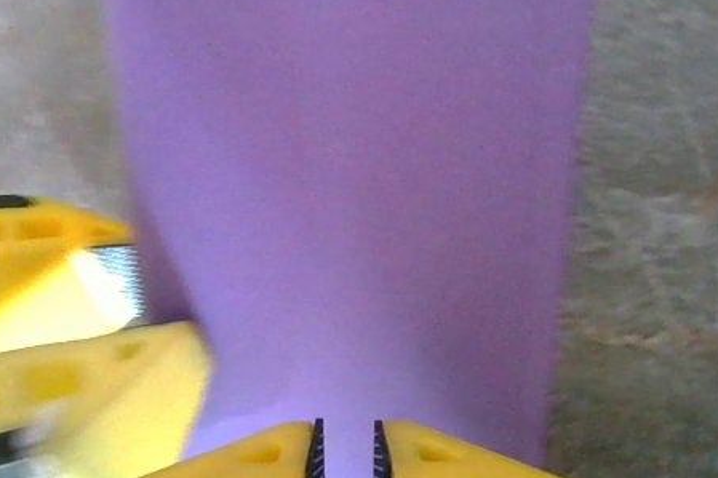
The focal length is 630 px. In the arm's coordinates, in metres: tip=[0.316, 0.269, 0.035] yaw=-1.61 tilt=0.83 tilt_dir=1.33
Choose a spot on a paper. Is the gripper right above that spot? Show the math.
Paper: pixel (343, 127)
Spot straight below the gripper: (421, 408)
Offset right in the picture ≈ -0.018 m
Offset up in the picture ≈ 0.044 m
Picture right, in the arm's axes = (cos(yaw), sin(yaw)) = (cos(-1.61), sin(-1.61)) = (-0.039, -0.999)
Picture up, in the arm's axes = (-sin(yaw), cos(yaw)) = (0.999, -0.039)
Move = offset right · picture right + offset up · picture up = -0.018 · (-0.039, -0.999) + 0.044 · (0.999, -0.039) = (0.045, 0.016) m
Target = tip + move = (0.316, 0.269) + (0.045, 0.016) = (0.361, 0.285) m
Distance to move = √(0.045² + 0.016²) = 0.048 m
Lined up (within 0.02 m)? 0.048 ≥ 0.02, so no
